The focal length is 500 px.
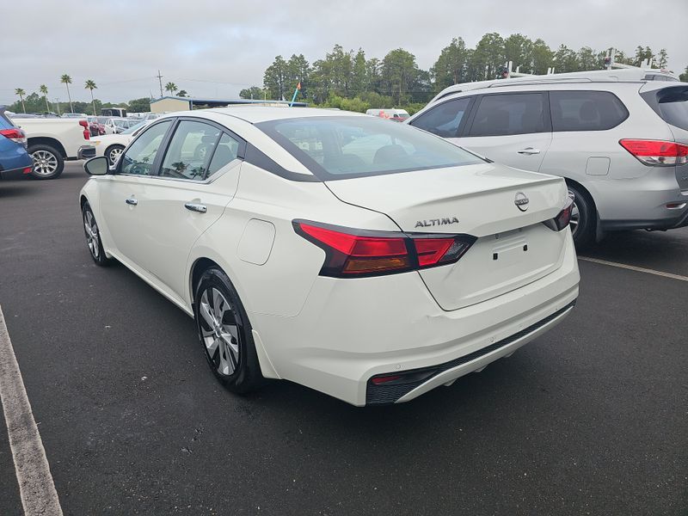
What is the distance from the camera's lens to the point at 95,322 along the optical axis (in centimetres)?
374

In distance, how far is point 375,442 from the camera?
2373 millimetres

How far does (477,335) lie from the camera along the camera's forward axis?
2.12 m

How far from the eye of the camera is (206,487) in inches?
82.1

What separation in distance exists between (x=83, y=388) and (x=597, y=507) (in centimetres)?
263

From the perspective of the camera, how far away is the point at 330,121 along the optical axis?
10.2ft

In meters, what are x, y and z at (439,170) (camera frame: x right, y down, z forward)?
(0.49, -0.45, 2.57)

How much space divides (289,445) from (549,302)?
1452 mm

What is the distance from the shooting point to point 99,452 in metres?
2.29

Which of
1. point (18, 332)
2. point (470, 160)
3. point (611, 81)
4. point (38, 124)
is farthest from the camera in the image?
point (38, 124)

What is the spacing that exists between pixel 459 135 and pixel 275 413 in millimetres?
4633

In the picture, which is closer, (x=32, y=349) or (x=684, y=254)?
(x=32, y=349)

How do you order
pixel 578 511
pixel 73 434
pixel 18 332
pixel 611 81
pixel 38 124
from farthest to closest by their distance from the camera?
pixel 38 124 → pixel 611 81 → pixel 18 332 → pixel 73 434 → pixel 578 511

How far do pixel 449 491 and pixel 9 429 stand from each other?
2129 mm

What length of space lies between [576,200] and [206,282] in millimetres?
4065

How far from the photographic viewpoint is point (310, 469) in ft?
7.17

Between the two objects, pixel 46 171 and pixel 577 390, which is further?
pixel 46 171

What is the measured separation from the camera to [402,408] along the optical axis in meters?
2.63

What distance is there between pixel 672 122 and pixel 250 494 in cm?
490

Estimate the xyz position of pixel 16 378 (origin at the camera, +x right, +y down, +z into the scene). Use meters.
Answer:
(-1.93, 0.71, 2.93)

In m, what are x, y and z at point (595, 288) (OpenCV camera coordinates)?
(2.19, 0.27, 4.33)

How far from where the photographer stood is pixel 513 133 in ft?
18.6

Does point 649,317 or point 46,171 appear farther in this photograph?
point 46,171
